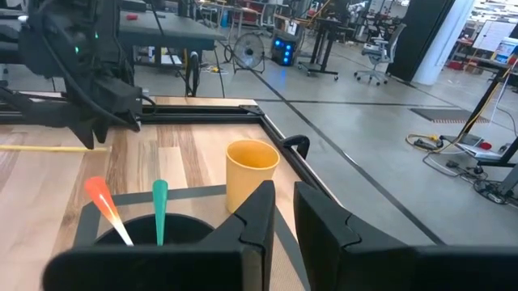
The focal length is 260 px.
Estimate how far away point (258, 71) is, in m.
4.40
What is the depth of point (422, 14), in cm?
487.8
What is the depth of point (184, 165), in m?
0.51
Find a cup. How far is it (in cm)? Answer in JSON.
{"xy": [252, 156], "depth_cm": 42.2}
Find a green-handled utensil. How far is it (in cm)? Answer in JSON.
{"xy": [160, 184], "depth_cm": 30.3}
